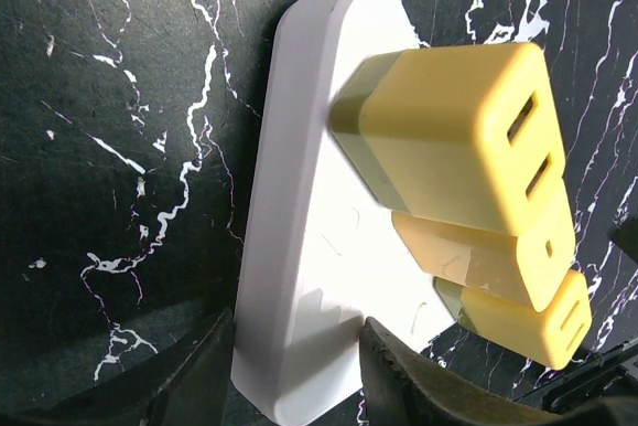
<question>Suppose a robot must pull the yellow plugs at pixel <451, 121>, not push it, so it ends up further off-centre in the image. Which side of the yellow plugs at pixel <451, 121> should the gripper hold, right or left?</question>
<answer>right</answer>
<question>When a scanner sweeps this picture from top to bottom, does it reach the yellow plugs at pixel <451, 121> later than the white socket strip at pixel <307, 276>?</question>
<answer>no</answer>
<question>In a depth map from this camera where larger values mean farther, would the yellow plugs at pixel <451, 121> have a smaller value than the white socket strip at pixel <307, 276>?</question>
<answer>yes</answer>
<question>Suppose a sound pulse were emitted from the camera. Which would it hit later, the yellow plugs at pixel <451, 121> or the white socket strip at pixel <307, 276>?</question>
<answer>the white socket strip</answer>
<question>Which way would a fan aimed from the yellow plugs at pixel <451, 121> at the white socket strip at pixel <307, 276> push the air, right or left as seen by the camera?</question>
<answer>left</answer>
